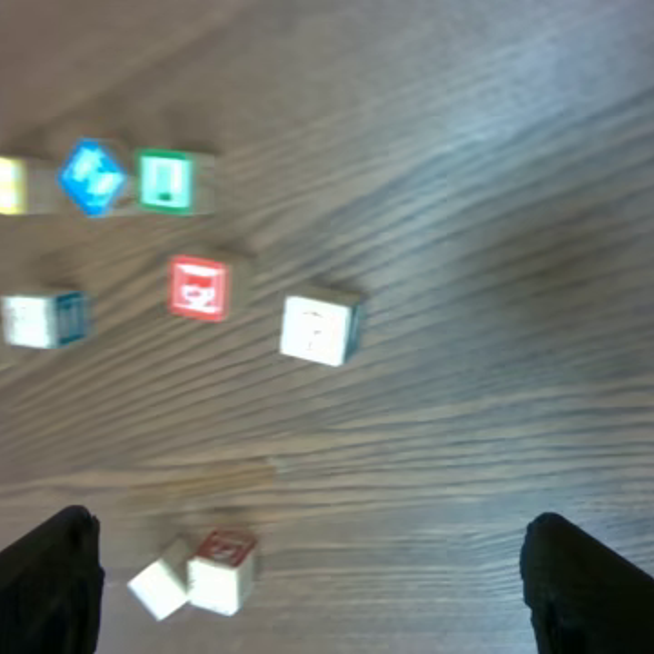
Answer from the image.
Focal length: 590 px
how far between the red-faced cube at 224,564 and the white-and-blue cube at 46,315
Approx. 17.5cm

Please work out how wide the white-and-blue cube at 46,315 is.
Approx. 3.3cm

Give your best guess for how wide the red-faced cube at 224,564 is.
Approx. 3.8cm

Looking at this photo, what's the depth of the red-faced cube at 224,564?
Approx. 33.7cm

